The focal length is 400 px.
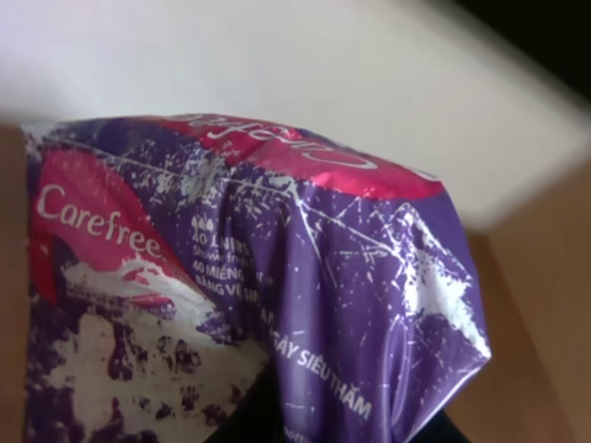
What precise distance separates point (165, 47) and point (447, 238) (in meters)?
0.496

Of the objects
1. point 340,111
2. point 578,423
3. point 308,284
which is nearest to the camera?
point 308,284

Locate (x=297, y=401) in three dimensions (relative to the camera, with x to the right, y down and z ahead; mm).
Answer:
(0, 32, 70)

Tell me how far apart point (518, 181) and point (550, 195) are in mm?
88

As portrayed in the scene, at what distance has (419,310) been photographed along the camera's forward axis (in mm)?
74

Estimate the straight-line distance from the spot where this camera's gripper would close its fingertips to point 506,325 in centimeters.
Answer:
93.4

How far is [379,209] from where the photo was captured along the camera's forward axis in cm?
8.1

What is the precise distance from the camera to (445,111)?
0.687 meters

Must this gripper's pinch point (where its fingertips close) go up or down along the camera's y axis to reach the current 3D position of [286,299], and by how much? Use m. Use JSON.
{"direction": "up", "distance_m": 0.019}

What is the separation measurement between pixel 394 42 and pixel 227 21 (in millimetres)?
225

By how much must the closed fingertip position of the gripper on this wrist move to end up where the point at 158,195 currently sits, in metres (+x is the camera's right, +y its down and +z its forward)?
(-0.040, -0.040, 0.002)

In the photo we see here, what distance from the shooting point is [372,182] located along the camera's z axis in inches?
3.42

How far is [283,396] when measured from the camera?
0.067m

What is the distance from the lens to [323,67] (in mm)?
557

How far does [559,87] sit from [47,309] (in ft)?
2.768

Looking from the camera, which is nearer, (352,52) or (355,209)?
(355,209)

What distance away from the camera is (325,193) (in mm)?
83

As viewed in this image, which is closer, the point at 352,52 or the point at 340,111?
the point at 352,52

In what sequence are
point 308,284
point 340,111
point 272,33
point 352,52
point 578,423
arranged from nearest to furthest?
point 308,284, point 272,33, point 352,52, point 340,111, point 578,423

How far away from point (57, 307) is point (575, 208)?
1051 millimetres

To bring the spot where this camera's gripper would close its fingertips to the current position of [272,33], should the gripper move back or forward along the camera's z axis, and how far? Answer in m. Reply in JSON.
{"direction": "forward", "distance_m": 0.405}

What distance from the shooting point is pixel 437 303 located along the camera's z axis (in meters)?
0.075

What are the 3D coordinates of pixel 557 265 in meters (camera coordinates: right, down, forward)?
(0.623, 0.104, 0.890)

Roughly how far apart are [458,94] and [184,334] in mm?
684

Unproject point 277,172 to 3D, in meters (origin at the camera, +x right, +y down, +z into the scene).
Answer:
(-0.004, -0.011, 0.088)

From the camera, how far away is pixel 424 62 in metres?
0.580

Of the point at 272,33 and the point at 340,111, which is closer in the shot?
the point at 272,33
